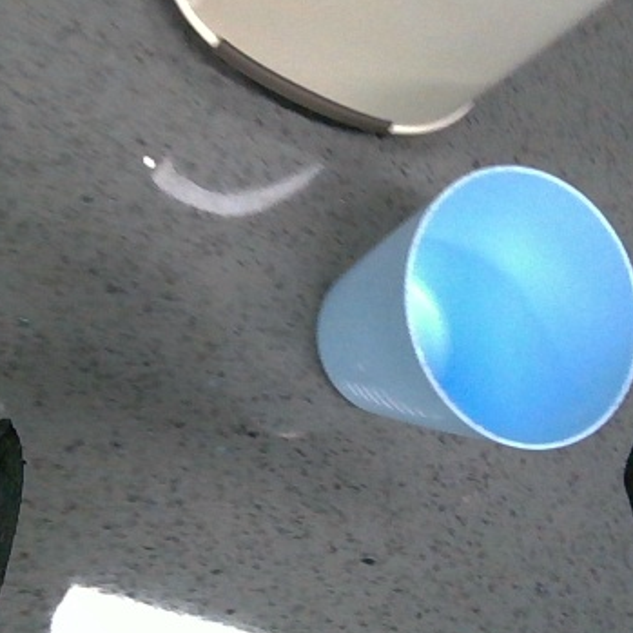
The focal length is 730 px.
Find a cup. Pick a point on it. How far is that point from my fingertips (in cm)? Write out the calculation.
Where the fingertips would meet: pixel (324, 450), depth ≈ 10.2 cm
Cup: pixel (488, 321), depth ≈ 25.6 cm
Forward = object depth − fingertip depth = 25.6 − 10.2 = 15.4 cm
Right of the fingertips ≈ 7.4 cm
Down from the fingertips ≈ -1.8 cm
Total distance = √(forward² + right² + down²) = √(15.4² + 7.4² + (-1.8)²) = 17.2 cm
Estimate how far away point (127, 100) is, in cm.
25.8
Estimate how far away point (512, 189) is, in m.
0.213
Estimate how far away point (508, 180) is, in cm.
20.9
